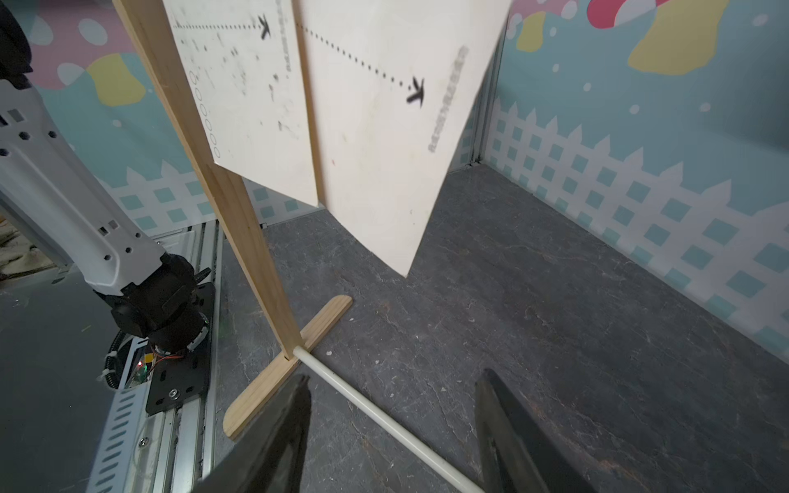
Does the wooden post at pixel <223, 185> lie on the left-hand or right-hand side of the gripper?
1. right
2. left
2
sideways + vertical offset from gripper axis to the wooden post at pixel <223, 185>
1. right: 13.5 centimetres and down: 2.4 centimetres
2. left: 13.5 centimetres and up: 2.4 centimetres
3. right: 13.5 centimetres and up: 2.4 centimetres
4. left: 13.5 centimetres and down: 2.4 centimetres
2
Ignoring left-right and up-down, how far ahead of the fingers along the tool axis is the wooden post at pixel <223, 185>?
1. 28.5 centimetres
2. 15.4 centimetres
2
